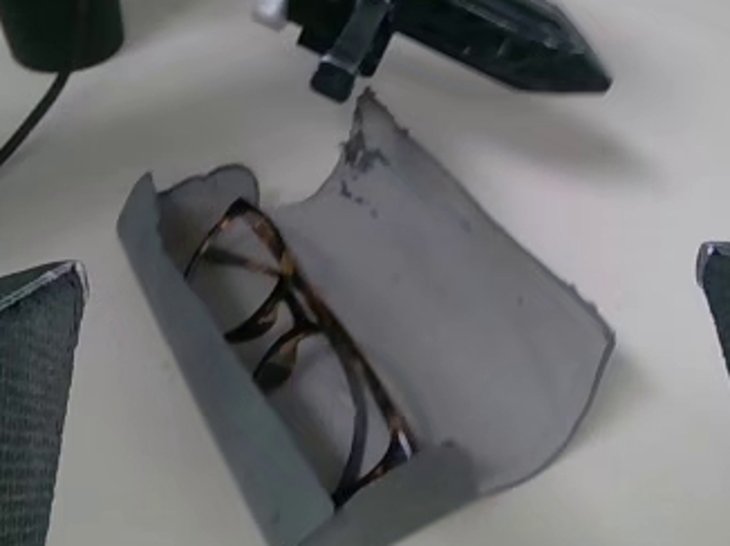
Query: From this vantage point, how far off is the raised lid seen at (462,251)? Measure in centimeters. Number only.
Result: 30.8
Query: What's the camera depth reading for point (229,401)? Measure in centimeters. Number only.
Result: 24.3
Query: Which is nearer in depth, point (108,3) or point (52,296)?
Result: point (52,296)
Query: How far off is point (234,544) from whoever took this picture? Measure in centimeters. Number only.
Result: 23.9
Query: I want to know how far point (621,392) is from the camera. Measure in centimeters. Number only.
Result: 27.2
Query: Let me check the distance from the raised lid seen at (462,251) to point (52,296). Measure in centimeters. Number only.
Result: 22.9
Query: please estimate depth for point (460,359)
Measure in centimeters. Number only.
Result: 28.5
